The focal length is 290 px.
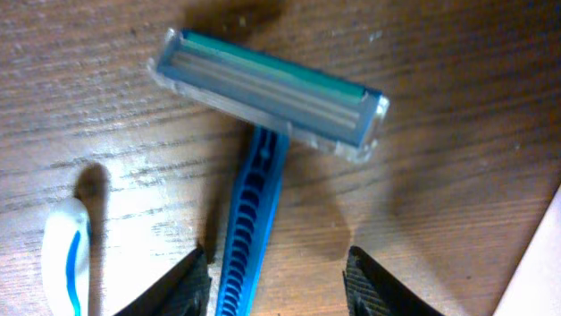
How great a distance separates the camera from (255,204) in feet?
0.25

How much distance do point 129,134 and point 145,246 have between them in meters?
0.04

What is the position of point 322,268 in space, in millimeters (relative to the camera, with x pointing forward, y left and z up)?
(103, -15, -39)

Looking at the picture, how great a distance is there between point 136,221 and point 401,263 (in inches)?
3.59

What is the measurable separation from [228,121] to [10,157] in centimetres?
5.8

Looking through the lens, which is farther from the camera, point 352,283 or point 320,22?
point 352,283

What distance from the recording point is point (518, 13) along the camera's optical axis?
6.1 centimetres

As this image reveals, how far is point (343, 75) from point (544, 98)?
52 millimetres

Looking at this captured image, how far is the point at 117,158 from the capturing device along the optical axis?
7.5 cm

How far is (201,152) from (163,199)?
0.066 ft

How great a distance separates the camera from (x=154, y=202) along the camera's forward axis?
8.4 cm

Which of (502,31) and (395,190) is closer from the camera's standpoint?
(502,31)

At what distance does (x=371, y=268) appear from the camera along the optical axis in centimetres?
7.7

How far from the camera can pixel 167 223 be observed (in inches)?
3.48

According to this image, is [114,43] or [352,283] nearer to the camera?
[114,43]

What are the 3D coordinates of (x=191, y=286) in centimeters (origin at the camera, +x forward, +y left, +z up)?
(7.7, 2.4, -3.5)

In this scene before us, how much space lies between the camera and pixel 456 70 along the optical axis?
0.220ft

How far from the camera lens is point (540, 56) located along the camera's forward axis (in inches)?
2.60

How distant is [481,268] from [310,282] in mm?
65

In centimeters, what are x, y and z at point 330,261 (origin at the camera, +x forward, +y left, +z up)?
(10.2, -1.7, -3.7)

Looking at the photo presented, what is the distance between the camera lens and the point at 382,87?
0.07 m
